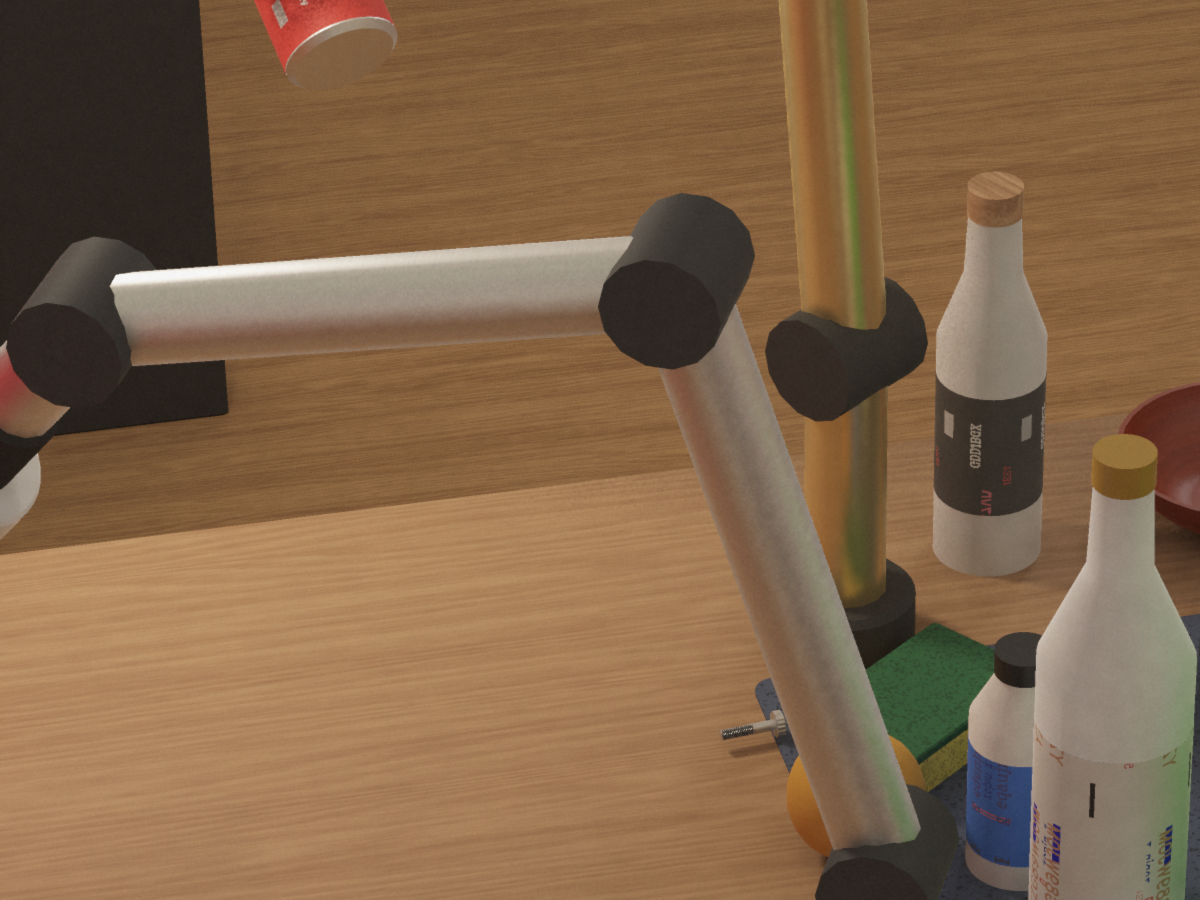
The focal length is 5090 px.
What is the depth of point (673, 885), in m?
2.58
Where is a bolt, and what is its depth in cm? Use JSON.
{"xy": [757, 727], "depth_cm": 267.4}
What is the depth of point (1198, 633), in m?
2.75
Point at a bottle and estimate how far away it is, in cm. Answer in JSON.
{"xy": [990, 396], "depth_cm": 274.3}
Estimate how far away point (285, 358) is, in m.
4.24
